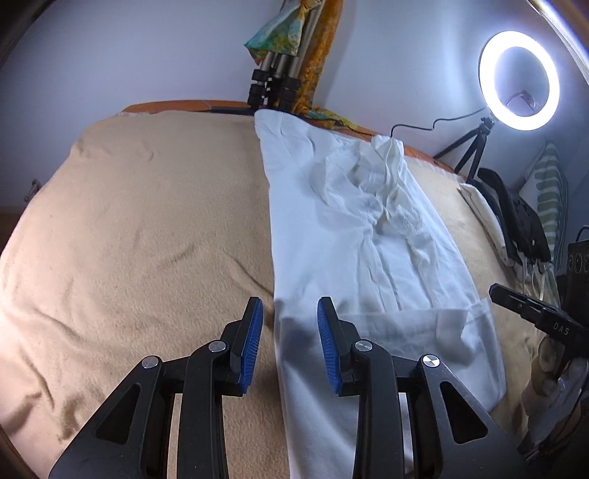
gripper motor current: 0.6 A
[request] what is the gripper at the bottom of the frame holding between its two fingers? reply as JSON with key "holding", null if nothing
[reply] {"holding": null}
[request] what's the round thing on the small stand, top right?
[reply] a ring light
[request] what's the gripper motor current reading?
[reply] 0.6 A
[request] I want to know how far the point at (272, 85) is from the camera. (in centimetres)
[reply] 28.1
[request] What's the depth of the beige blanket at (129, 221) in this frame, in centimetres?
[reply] 13.8
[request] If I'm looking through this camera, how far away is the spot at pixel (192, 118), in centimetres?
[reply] 24.4
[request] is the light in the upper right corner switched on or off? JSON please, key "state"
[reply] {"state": "on"}
